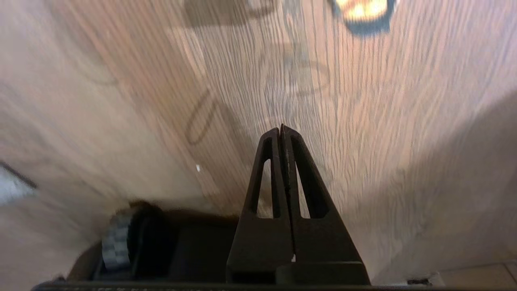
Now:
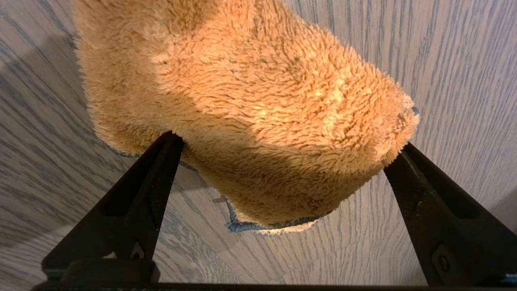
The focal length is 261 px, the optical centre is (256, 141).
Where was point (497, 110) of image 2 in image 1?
out of view
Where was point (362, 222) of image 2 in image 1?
[404, 67]
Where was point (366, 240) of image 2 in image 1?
[403, 92]
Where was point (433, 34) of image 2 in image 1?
out of view
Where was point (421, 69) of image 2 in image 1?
out of view
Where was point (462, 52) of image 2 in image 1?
out of view
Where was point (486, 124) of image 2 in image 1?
out of view
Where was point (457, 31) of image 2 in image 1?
out of view
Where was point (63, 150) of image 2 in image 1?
out of view
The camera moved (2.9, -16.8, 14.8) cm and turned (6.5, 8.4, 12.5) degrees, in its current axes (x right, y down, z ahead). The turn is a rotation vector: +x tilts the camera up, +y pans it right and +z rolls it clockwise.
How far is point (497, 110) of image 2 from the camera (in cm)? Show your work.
Match in image 1: out of view, so can't triangulate
Depth: about 18.3 cm
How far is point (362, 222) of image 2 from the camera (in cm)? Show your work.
Match in image 1: (404, 67)
Lens distortion: small
With the camera's turn undone = (404, 67) rotated by (-6.5, -8.4, -12.5) degrees = (340, 78)
Parallax in y = 78 - 222 = -144 px
Pixels from centre = 78 - 141 = -63 px
Depth = (focal length * move down - pixels from centre * move ahead) / parallax = (261 * (-16.8) - (-63) * 14.8) / (-144) = (-4384.8 - (-932.4)) / (-144) = -3452.4 / (-144) = 24.0 cm
